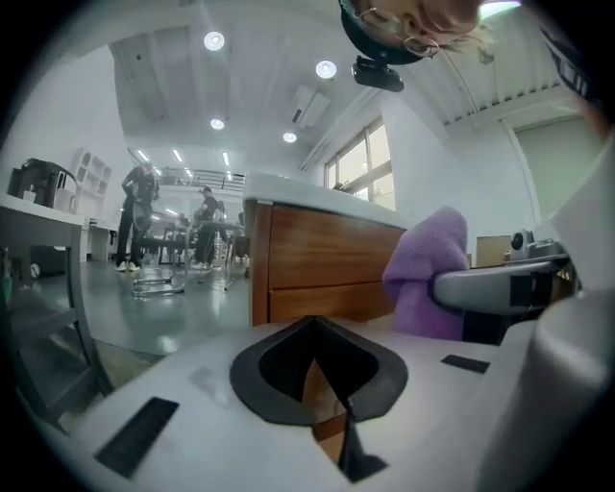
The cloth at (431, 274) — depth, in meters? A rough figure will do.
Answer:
Close to 0.09m.
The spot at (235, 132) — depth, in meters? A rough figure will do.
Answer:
Close to 4.34m.
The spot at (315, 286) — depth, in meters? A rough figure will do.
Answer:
Close to 0.14m.
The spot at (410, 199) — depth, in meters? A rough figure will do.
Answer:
Close to 2.27m.
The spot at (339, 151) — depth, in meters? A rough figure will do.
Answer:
Close to 4.92m.
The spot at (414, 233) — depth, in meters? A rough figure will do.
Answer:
Close to 0.10m.
